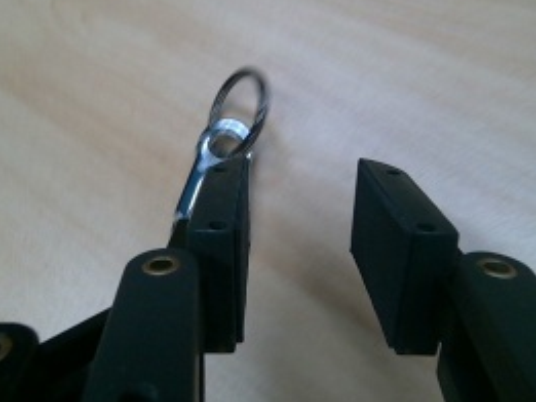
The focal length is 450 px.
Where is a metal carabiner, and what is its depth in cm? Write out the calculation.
Location: (226, 142)
Edges: (200, 139), (246, 157)
Apparent size = √((246 - 200)² + (157 - 139)²) = 49 px
Physical size ≈ 1.7 cm
Distance = focal length × physical size / apparent size = 450 × 1.7 / 49 = 15.6 cm
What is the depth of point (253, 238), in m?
0.135
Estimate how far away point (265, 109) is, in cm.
15.2
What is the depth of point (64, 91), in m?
0.173
